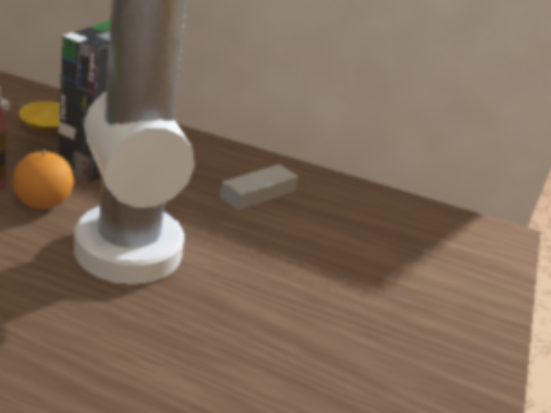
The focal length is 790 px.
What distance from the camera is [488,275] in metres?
1.07

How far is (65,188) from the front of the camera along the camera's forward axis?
993 mm

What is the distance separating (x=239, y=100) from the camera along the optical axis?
1.52 meters

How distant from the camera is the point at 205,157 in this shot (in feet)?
3.96

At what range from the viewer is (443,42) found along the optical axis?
1360 millimetres

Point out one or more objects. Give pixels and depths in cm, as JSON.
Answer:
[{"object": "bowl", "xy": [42, 116], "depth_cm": 122.4}]
